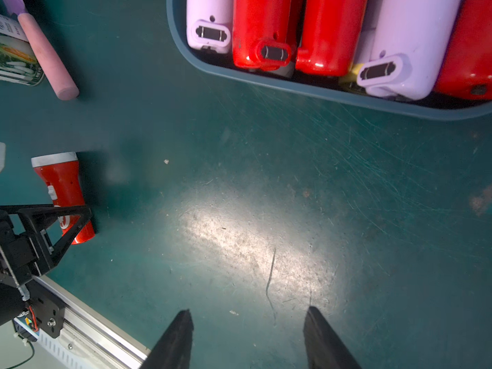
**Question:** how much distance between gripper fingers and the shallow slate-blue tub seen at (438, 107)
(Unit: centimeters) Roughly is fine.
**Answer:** About 17 cm.

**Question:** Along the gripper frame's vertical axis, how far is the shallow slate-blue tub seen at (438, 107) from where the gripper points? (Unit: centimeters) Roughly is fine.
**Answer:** Up by 7 cm.

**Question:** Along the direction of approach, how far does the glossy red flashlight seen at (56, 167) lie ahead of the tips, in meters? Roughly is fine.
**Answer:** About 0.21 m.

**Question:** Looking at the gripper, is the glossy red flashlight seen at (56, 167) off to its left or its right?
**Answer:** Left.

